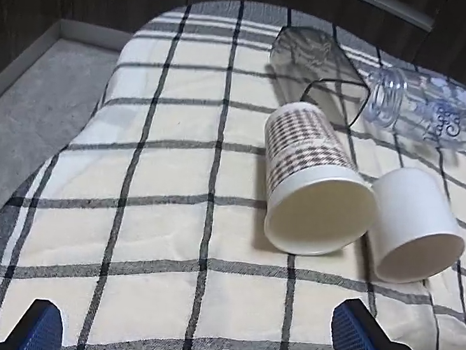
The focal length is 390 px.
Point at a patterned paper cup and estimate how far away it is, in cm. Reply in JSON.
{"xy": [319, 199], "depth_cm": 22.4}
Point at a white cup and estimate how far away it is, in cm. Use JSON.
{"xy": [415, 234], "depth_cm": 21.6}
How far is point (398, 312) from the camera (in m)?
0.246
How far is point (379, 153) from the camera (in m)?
0.340
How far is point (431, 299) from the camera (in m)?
0.252
